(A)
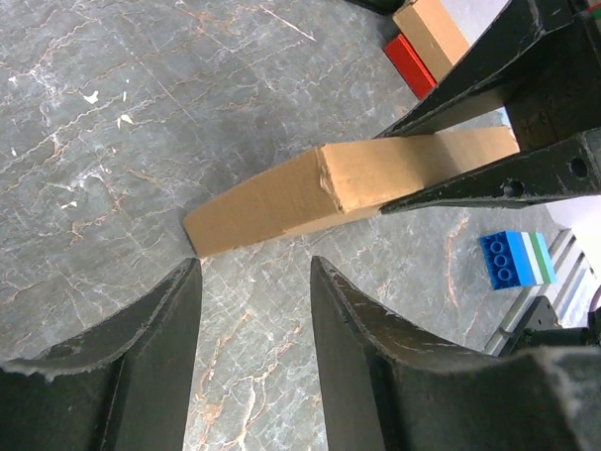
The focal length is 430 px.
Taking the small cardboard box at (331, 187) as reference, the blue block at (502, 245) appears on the right side in the photo.
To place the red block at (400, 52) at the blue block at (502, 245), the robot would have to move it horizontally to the right in the image.
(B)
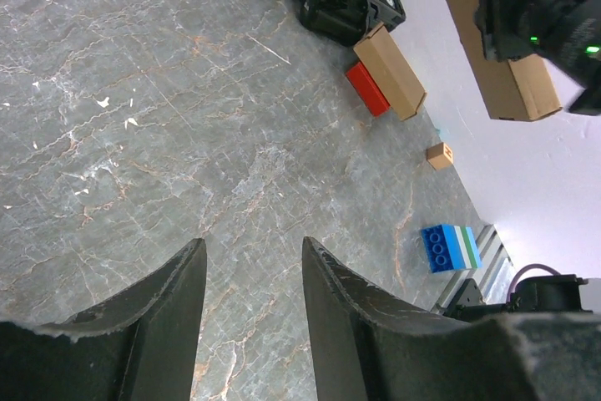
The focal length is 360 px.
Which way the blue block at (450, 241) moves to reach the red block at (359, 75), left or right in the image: left.
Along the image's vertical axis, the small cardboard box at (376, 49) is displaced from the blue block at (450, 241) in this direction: up.
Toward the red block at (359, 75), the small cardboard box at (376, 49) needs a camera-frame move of 1.7 centimetres to the left, 2.8 centimetres down and 2.2 centimetres forward.
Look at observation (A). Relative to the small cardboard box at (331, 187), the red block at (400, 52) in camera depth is farther.
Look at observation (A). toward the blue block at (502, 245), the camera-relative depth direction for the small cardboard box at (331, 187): farther
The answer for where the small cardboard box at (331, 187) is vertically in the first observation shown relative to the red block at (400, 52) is down.
